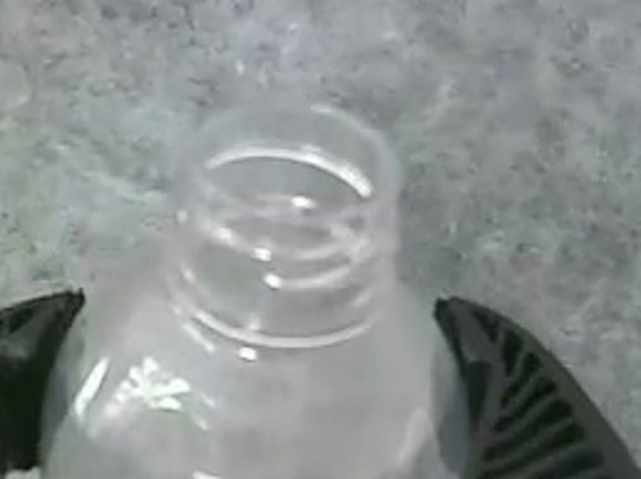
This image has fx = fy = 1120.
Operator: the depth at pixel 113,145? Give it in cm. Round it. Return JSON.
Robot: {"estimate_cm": 23}
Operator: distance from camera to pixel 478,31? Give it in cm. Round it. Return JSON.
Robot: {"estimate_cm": 24}
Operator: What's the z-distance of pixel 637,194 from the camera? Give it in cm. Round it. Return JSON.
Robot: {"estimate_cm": 24}
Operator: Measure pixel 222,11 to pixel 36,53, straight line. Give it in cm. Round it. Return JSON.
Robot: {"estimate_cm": 4}
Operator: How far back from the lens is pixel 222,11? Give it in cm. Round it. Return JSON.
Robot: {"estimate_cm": 23}
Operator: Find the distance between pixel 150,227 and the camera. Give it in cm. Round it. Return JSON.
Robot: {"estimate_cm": 23}
